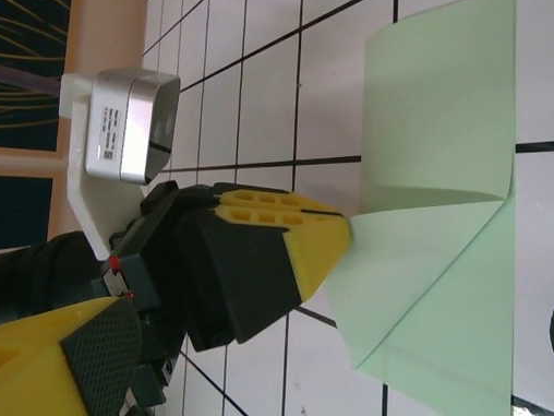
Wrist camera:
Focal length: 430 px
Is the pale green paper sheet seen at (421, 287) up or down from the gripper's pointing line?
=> To aim directly at the pale green paper sheet seen at (421, 287), the end effector must shift, in its own frame, down.
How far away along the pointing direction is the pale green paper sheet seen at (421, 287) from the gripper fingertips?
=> Roughly 9.3 cm.
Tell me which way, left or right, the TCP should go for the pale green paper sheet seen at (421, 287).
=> Right for the pale green paper sheet seen at (421, 287).
